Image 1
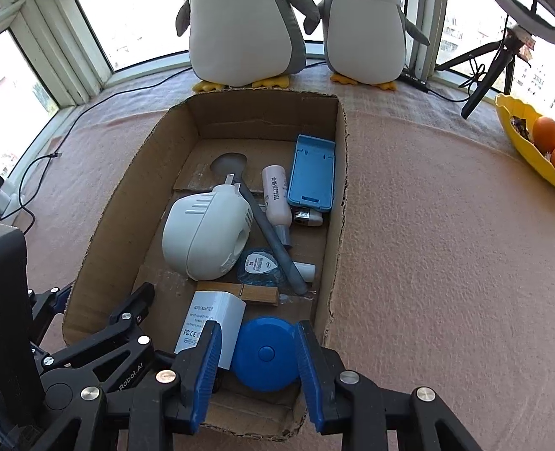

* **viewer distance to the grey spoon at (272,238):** 18.9 cm
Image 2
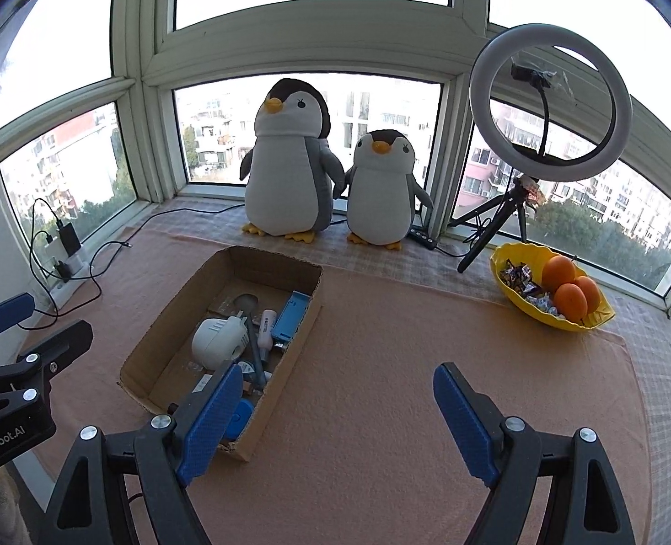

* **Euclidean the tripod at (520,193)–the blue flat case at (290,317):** 42.6 cm
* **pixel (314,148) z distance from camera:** 45.6 cm
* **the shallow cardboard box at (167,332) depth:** 31.1 cm
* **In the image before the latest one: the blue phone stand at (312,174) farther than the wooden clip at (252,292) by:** 4.5 cm
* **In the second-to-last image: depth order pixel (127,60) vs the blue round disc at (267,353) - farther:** pixel (127,60)
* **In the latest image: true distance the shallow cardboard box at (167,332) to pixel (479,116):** 50.6 cm
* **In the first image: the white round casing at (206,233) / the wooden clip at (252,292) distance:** 5.1 cm
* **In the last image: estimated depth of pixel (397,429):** 27.2 cm
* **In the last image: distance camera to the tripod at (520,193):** 39.8 cm
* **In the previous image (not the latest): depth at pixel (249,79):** 34.4 cm
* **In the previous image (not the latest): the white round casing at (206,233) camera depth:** 15.9 cm
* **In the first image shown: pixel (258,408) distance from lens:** 13.8 cm
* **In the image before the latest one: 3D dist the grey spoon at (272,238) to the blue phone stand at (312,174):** 6.8 cm
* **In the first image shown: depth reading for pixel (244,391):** 15.0 cm
